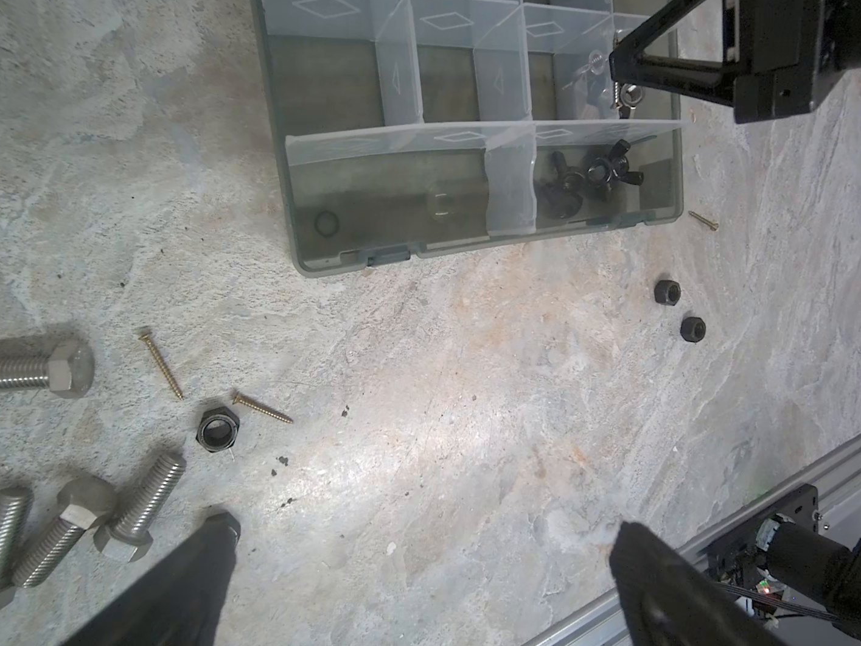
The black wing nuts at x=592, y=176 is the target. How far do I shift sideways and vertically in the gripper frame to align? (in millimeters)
144 right, 28 up

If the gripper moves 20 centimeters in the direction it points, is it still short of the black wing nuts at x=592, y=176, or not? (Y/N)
Y

